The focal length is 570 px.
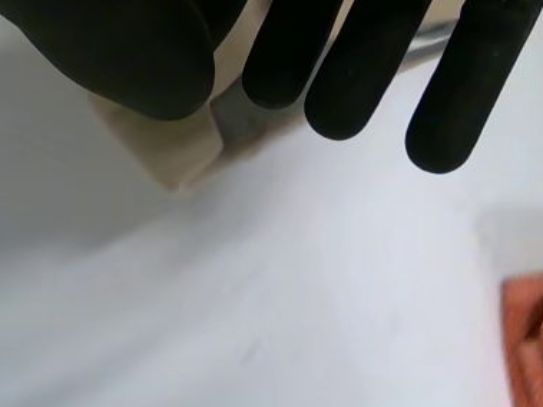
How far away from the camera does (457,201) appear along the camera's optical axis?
0.368 m

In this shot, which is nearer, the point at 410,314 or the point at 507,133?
the point at 410,314

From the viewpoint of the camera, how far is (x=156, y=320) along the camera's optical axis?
8.46 inches

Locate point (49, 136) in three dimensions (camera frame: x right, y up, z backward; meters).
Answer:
(-0.079, 0.024, -0.199)

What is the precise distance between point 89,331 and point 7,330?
0.027 meters

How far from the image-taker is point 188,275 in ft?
0.745

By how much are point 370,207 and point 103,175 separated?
0.503ft

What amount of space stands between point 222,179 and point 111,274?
65mm

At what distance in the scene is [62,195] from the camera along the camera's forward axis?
19.9cm

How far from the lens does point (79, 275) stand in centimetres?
19.8

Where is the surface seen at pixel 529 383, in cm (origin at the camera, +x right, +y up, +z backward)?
(15.7, -10.9, -35.5)

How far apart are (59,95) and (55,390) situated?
0.102 metres

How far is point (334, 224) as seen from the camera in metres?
0.289

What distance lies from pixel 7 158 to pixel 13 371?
6.9 cm

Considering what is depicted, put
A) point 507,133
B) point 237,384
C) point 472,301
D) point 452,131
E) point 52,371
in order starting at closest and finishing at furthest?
point 452,131
point 52,371
point 237,384
point 472,301
point 507,133

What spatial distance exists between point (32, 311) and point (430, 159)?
0.137 meters

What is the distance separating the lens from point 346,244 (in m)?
0.291

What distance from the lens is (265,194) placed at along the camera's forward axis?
0.261 metres

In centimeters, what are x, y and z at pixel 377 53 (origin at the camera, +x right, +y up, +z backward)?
(2.4, 3.4, -12.4)

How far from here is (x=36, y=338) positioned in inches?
7.30

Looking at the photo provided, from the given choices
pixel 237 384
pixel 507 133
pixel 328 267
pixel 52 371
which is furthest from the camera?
pixel 507 133

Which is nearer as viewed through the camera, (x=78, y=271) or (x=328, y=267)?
(x=78, y=271)

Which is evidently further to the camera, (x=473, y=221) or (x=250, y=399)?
(x=473, y=221)
